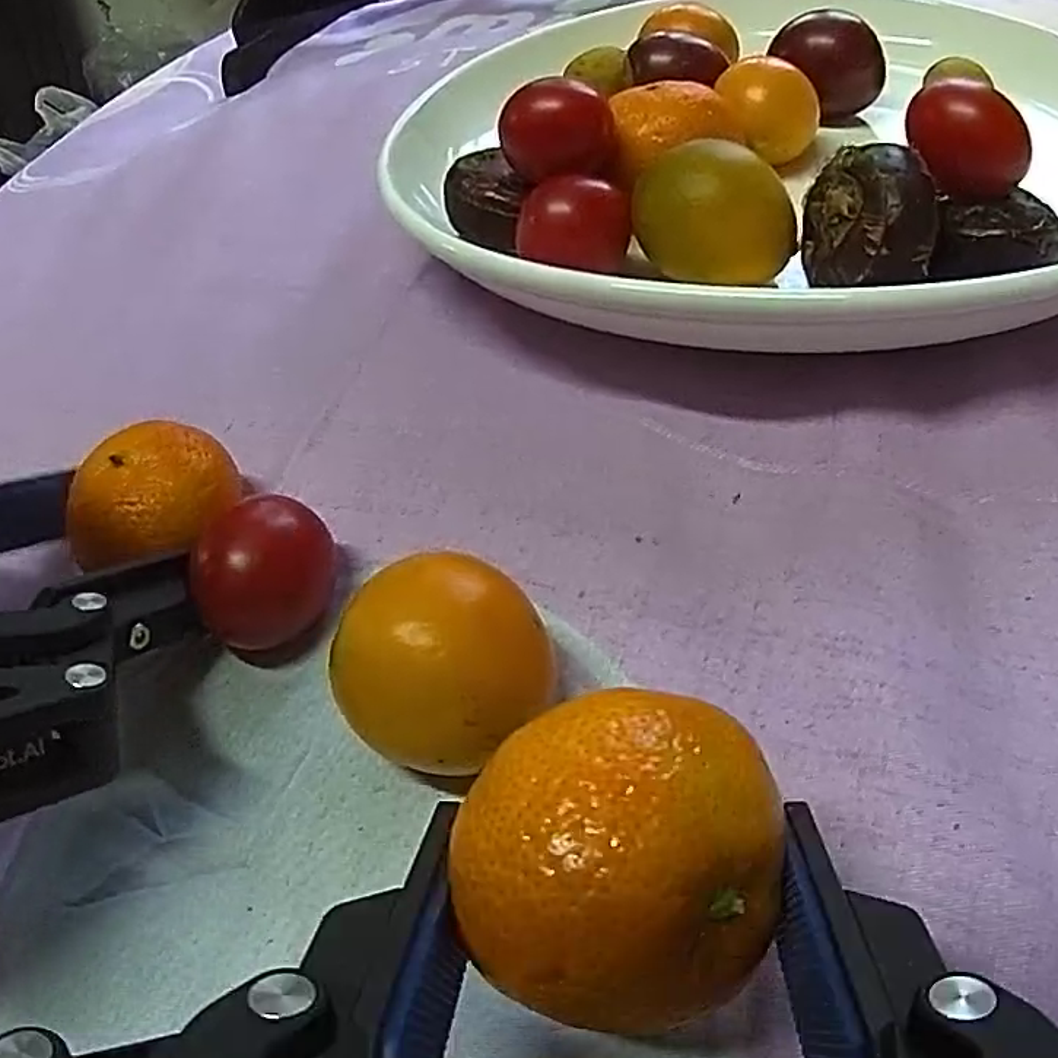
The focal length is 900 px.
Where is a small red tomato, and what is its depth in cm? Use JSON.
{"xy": [267, 558], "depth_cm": 16.6}
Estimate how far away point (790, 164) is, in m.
0.26
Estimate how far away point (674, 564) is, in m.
0.17
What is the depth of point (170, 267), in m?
0.30
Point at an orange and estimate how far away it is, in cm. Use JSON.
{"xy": [616, 847], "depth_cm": 9.2}
